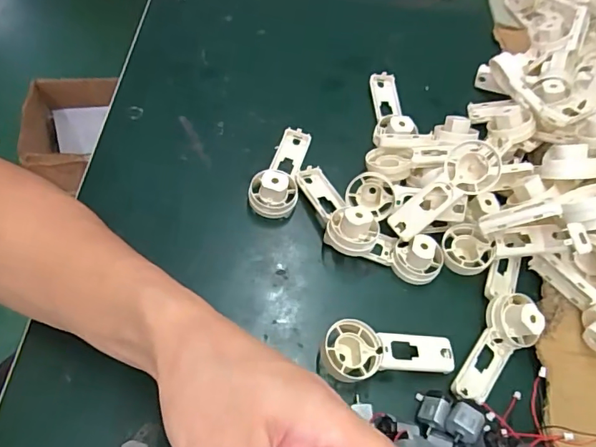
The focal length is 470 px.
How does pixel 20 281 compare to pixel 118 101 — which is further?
pixel 118 101

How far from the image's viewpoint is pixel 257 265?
1.203 ft

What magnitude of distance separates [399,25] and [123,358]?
511 mm

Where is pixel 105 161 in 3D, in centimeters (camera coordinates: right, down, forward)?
(-16.5, -5.3, 40.8)

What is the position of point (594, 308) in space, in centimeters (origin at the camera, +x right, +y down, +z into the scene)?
(21.2, 6.0, 33.8)

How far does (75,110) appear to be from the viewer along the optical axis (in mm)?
1122

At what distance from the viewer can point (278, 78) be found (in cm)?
48.2

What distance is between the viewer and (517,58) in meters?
0.452

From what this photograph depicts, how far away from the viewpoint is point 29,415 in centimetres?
29.6

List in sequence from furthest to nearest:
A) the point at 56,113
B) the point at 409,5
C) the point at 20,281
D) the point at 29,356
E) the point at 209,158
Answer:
the point at 56,113 → the point at 409,5 → the point at 209,158 → the point at 29,356 → the point at 20,281

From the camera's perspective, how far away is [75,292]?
257mm

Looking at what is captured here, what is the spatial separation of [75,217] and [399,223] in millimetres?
230

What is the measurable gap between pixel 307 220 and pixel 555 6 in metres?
0.433

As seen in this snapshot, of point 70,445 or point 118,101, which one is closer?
point 70,445

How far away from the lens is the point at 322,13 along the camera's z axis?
535mm

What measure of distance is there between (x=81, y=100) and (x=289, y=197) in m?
0.909

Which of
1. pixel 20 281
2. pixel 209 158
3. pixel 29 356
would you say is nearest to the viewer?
pixel 20 281

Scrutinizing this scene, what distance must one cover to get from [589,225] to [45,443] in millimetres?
381

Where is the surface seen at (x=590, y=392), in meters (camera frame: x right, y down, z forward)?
(0.204, 0.118, 0.331)

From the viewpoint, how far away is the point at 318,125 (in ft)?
1.481

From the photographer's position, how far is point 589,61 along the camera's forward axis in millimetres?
519

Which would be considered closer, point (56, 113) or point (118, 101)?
point (118, 101)

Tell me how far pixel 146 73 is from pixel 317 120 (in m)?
0.174
